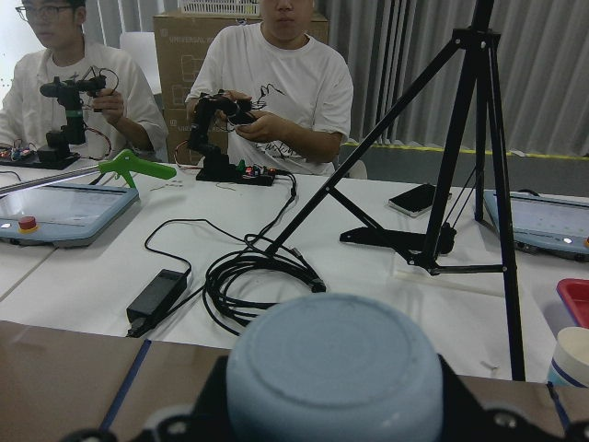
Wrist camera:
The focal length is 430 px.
[INFO] the spot at (336, 421) range from camera: 97 mm
[INFO] the spot at (203, 404) / the spot at (180, 42) distance: 2492 mm
[INFO] point-to-point distance the spot at (270, 45)–the spot at (31, 172): 798 mm
[INFO] direct distance the spot at (218, 109)–the spot at (550, 95): 2902 mm
[INFO] camera depth of the spot at (270, 45): 1388 mm
